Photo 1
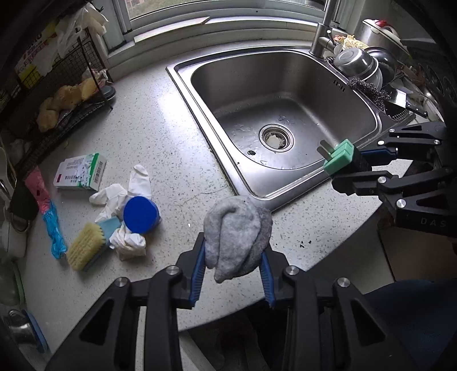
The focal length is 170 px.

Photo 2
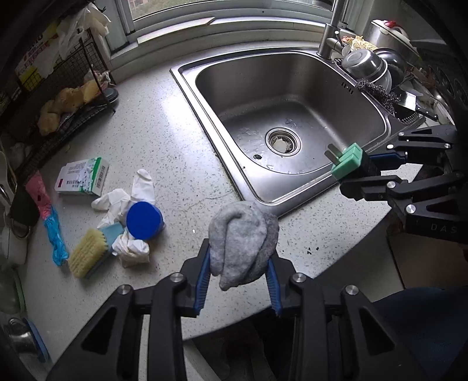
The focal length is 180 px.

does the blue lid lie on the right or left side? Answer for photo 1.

left

